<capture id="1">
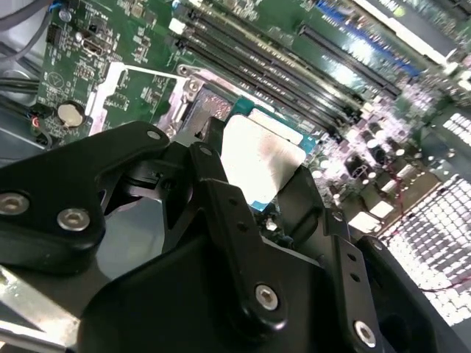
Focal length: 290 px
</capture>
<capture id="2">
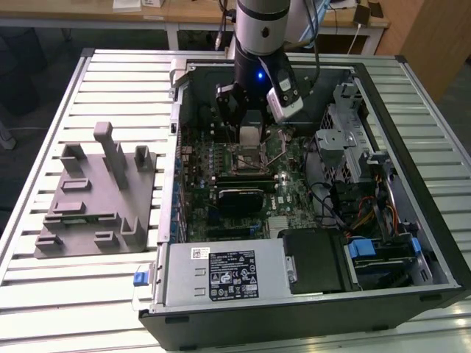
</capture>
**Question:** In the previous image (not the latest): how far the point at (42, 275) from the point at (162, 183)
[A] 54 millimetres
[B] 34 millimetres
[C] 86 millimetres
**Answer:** [A] 54 millimetres

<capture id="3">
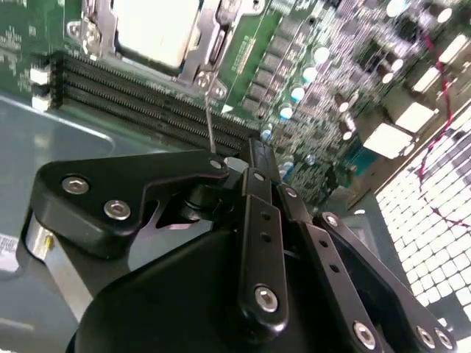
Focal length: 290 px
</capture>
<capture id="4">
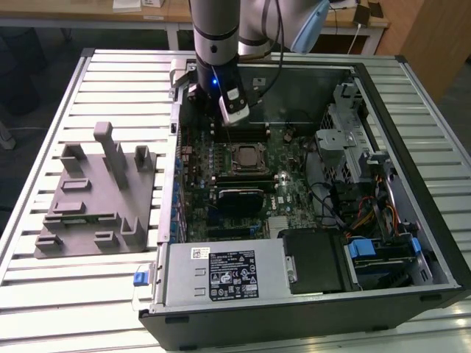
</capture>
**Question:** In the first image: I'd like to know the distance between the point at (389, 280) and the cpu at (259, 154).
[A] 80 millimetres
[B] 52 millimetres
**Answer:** [A] 80 millimetres

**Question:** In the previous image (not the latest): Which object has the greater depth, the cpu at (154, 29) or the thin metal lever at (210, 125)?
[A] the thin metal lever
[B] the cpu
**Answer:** [A] the thin metal lever

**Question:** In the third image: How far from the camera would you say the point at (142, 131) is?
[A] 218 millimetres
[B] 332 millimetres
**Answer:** [A] 218 millimetres

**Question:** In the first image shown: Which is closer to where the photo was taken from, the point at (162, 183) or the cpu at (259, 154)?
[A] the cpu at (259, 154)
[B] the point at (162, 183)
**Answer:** [B] the point at (162, 183)

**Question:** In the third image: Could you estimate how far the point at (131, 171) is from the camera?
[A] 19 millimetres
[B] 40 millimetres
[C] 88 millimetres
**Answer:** [C] 88 millimetres

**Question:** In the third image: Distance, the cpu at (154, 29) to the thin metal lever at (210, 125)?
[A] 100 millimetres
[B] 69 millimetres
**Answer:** [B] 69 millimetres

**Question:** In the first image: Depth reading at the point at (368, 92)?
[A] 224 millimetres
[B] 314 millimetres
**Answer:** [A] 224 millimetres

